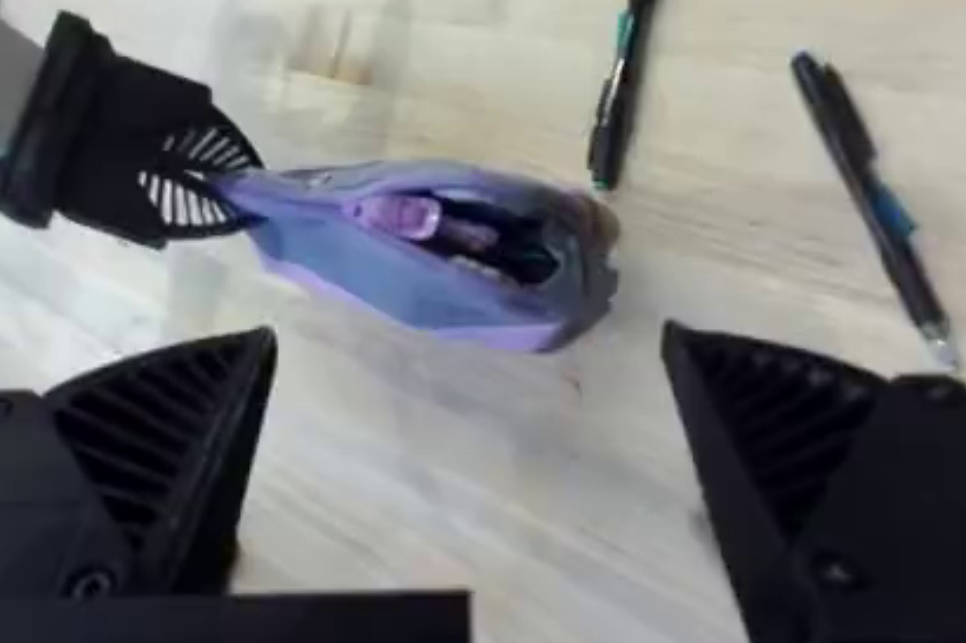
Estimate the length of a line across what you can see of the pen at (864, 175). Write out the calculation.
Actual size ≈ 14.5 cm
Edges: (805, 52), (958, 368)
Size in the image = √((958 - 805)² + (368 - 52)²) = 351 px
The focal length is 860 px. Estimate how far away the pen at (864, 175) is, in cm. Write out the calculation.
Depth = focal length × actual size / size in the image = 860 × 14.5 / 351 = 35.5 cm
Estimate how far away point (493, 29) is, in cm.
48.5
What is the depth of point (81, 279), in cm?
67.4
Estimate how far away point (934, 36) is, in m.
0.35
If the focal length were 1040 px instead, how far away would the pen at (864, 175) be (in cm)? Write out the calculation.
Depth = focal length × actual size / size in the image = 1040 × 14.5 / 351 = 43.0 cm
